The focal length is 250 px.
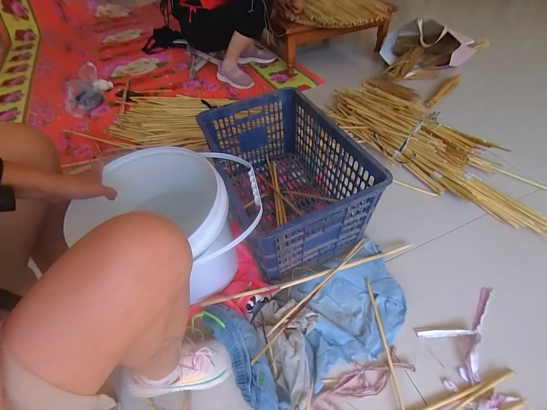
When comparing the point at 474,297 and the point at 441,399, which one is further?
the point at 474,297

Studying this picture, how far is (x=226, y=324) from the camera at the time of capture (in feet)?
1.827

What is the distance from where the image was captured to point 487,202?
0.806 metres

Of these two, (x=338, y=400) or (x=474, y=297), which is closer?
(x=338, y=400)

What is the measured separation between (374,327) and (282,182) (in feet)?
1.799

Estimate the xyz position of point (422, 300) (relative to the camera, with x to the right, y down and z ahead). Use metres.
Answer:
(0.400, 0.256, 0.663)

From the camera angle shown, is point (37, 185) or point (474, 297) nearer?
point (37, 185)

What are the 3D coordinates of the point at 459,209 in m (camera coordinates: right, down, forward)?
(0.610, 0.013, 0.812)

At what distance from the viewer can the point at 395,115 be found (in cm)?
104.4

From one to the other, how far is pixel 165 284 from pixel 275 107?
70.7 centimetres

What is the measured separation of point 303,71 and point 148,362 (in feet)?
5.177

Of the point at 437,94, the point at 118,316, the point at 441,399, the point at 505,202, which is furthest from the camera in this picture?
the point at 437,94

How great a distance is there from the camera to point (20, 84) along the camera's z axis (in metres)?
1.549

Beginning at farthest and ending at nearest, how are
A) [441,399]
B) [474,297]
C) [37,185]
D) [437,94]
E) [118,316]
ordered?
[437,94]
[474,297]
[441,399]
[37,185]
[118,316]

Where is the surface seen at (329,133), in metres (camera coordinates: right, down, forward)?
(0.159, -0.204, 0.704)

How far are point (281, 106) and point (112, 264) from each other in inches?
28.78

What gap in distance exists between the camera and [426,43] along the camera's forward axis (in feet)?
4.359

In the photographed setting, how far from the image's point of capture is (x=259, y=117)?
0.848m

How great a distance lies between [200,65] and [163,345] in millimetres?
1606

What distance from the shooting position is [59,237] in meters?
0.482

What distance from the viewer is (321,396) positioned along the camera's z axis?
0.544 metres

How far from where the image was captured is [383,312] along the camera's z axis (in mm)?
634

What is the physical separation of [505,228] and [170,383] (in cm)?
100.9
